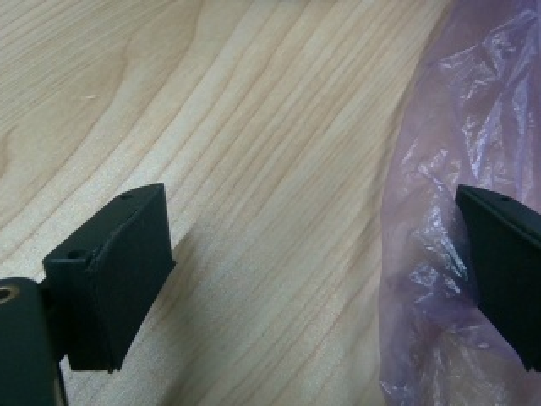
### Tell me the distance between point column 213, row 71 and point column 472, row 318. [centimeters] Format: JSON
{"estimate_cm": 11.3}

### i need the depth for point column 213, row 71
[centimeters] Format: JSON
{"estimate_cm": 13.5}

### For the log: distance between point column 384, row 276 and point column 60, row 178 in centimeters? Format: JSON
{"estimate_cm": 10.2}

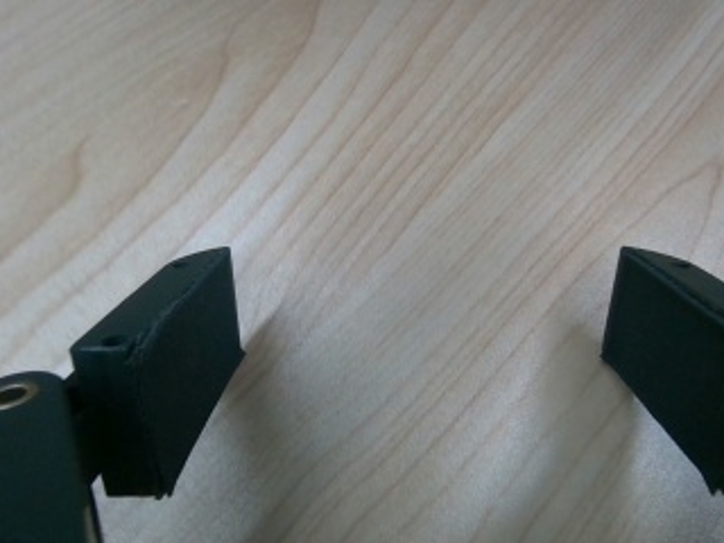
### Tell me the distance between point column 670, row 460 and point column 286, row 96. [centimeters] Format: JSON
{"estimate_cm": 12.7}

### i need the depth for point column 550, row 62
[centimeters] Format: JSON
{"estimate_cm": 13.8}

### For the log: distance between point column 166, row 121 and point column 351, row 374 in centimeters? Format: JSON
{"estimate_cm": 8.8}

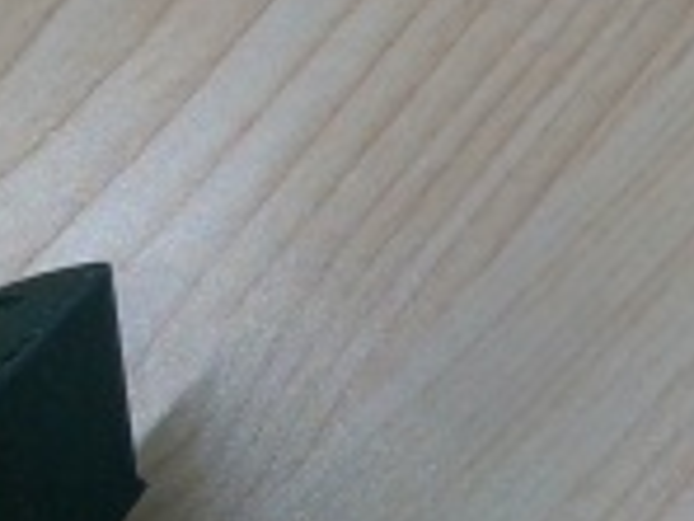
### Tell me the distance between point column 288, row 82 and point column 358, row 443. [centimeters] Format: JSON
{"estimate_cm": 4.7}

### i need the depth for point column 438, row 180
[centimeters] Format: JSON
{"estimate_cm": 11.8}

### For the log: distance between point column 325, row 176 and point column 438, row 180 in centimeters? Format: JSON
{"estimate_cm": 1.3}

